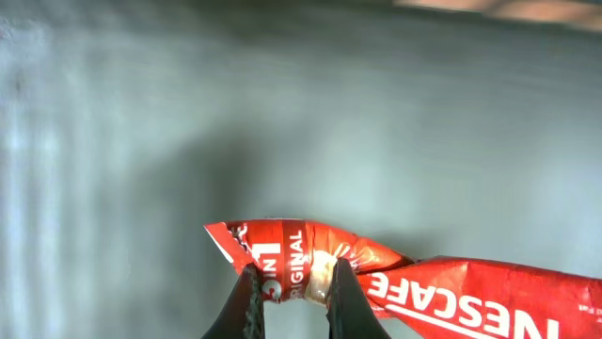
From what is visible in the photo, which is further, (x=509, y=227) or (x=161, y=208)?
(x=509, y=227)

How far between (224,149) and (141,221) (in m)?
0.043

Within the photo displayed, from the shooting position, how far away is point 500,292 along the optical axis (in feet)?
0.313

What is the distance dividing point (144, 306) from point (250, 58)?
0.357 feet

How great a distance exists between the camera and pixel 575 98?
13.3cm

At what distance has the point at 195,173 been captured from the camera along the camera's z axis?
12.0 centimetres

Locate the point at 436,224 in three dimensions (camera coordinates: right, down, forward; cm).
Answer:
(6.0, 2.4, 13.6)

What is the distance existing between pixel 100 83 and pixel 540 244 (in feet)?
0.660

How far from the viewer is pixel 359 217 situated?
0.429ft

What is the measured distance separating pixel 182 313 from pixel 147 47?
0.106 m

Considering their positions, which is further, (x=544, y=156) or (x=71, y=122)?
(x=544, y=156)

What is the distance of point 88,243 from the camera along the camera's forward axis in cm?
11.8

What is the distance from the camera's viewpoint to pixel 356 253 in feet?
0.318

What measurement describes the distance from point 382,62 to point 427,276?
8.0 cm

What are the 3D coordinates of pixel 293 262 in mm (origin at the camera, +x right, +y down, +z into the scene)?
(-2, 26, 87)

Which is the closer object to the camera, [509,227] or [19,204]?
[19,204]

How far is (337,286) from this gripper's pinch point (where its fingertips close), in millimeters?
30

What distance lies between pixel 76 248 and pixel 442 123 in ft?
0.511

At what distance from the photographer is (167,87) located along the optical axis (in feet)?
0.370

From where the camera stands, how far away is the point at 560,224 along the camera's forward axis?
0.469ft

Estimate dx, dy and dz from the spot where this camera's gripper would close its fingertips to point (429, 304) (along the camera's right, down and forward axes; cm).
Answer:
(4.1, 0.9, 0.1)

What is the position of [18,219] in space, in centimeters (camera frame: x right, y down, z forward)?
(-10.7, 1.9, 11.4)

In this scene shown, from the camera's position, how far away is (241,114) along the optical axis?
0.386ft

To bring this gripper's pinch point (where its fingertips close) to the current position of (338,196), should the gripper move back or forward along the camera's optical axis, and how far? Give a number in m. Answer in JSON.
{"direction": "forward", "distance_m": 0.033}

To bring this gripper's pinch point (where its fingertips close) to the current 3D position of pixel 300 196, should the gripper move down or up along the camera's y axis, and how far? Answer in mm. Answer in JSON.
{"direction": "up", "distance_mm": 23}
